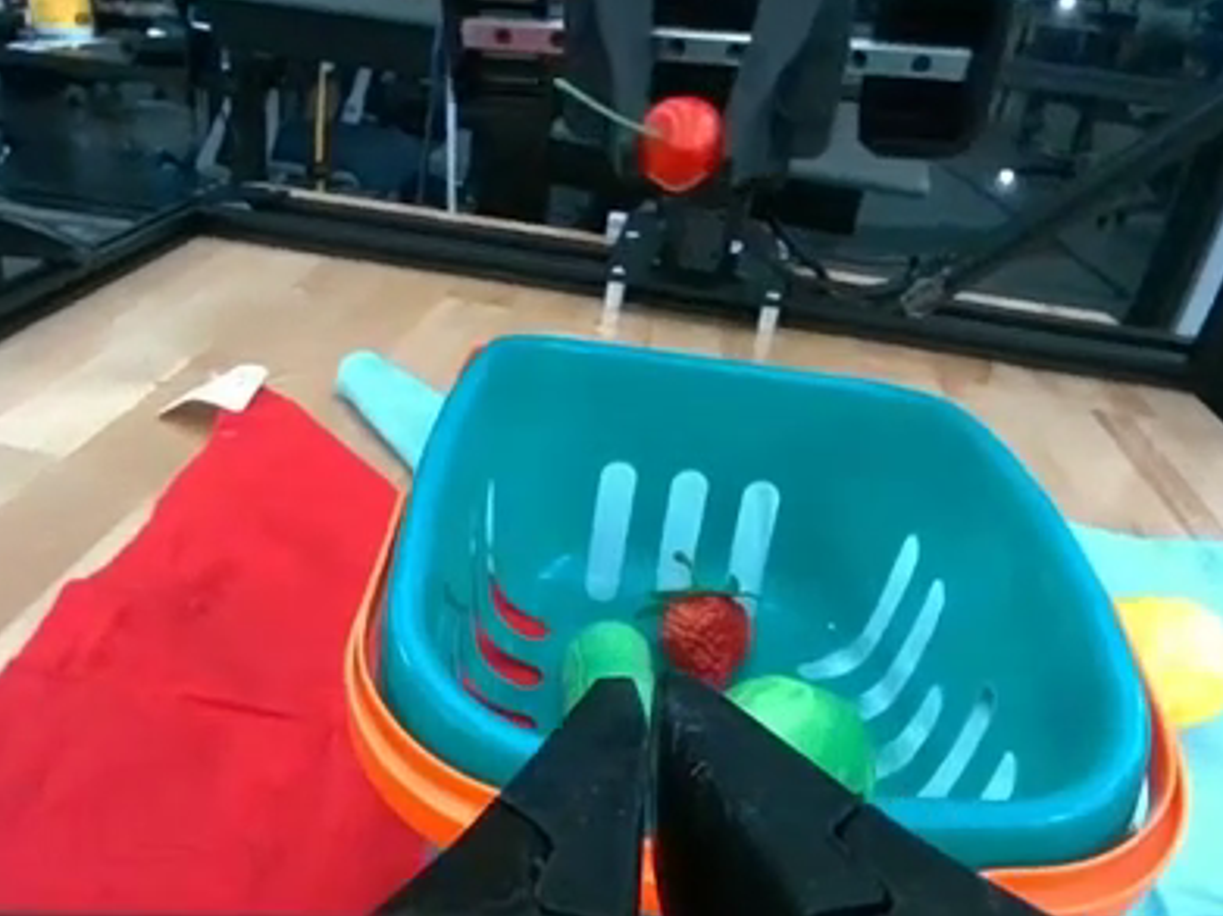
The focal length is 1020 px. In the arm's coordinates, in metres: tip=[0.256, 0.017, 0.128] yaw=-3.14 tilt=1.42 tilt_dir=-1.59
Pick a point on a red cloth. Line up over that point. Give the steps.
Red cloth: at (139, 786)
Going straight down, the gripper lands: below the picture
Error right in the picture ≈ -0.105 m
Error up in the picture ≈ 0.119 m
Picture right, in the arm's axes = (cos(yaw), sin(yaw)) = (cos(-3.14), sin(-3.14)) = (-1.000, -0.002)
Picture up, in the arm's axes = (-sin(yaw), cos(yaw)) = (0.002, -1.000)
Move = error right × picture right + error up × picture up = -0.105 × (-1.000, -0.002) + 0.119 × (0.002, -1.000) = (0.105, -0.119) m
Target = tip + move = (0.256, 0.017) + (0.105, -0.119) = (0.361, -0.102) m
Distance to move = √(0.105² + (-0.119)²) = 0.159 m
Lined up to begin with (within 0.02 m)? 0.159 ≥ 0.02, so no
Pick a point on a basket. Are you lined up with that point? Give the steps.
Basket: at (633, 467)
Going straight down, the gripper lands: below the picture
Error right in the picture ≈ 0.030 m
Error up in the picture ≈ 0.254 m
Picture right, in the arm's axes = (cos(yaw), sin(yaw)) = (cos(-3.14), sin(-3.14)) = (-1.000, -0.002)
Picture up, in the arm's axes = (-sin(yaw), cos(yaw)) = (0.002, -1.000)
Move = error right × picture right + error up × picture up = 0.030 × (-1.000, -0.002) + 0.254 × (0.002, -1.000) = (-0.029, -0.254) m
Target = tip + move = (0.256, 0.017) + (-0.029, -0.254) = (0.227, -0.237) m
Distance to move = √((-0.029)² + (-0.254)²) = 0.256 m
Lined up (within 0.02 m)? 0.256 ≥ 0.02, so no
